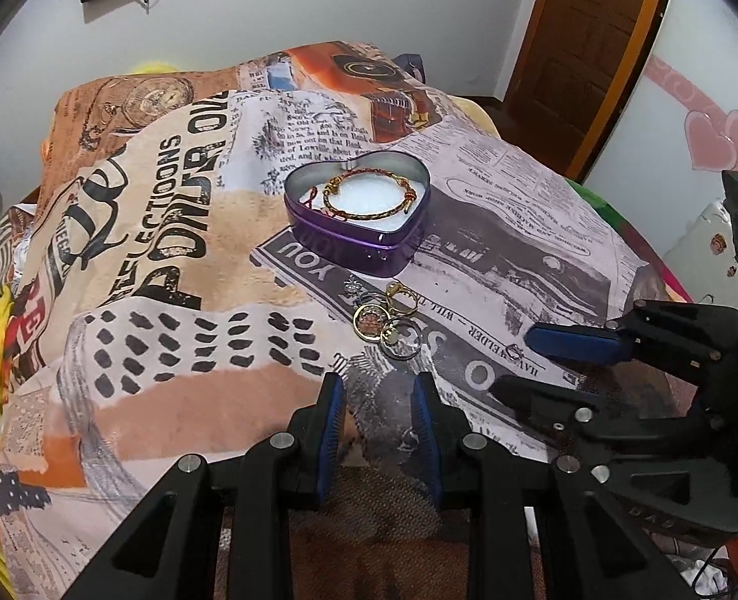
Input: If you measured from the camera, would the point at [276, 238] or the point at [165, 259] be closer?
A) the point at [276, 238]
B) the point at [165, 259]
Output: B)
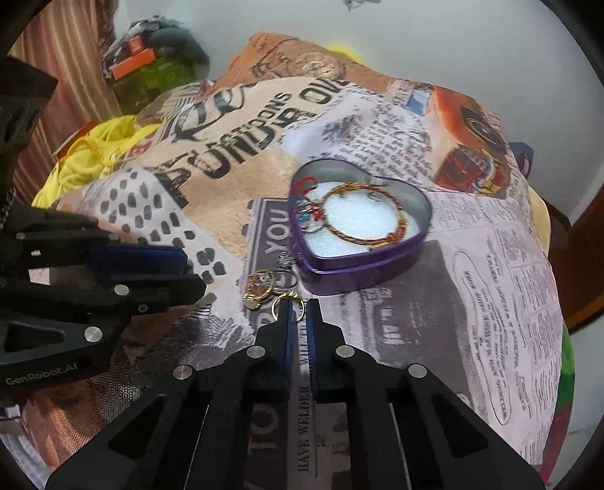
Input: If you measured from the camera, would the point at [476, 271] or the point at [337, 70] be closer?
A) the point at [337, 70]
B) the point at [476, 271]
Output: B)
